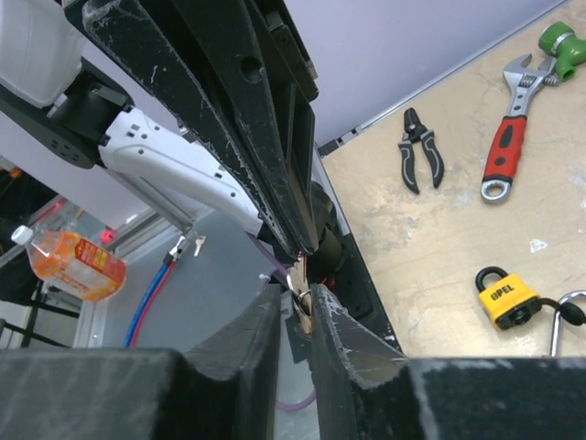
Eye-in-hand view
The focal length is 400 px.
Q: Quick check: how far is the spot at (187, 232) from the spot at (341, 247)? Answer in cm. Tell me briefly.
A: Somewhere around 36.6 centimeters.
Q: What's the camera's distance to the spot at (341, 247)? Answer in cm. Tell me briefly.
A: Around 54.5 centimeters.
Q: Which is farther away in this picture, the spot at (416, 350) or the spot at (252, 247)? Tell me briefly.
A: Farther: the spot at (252, 247)
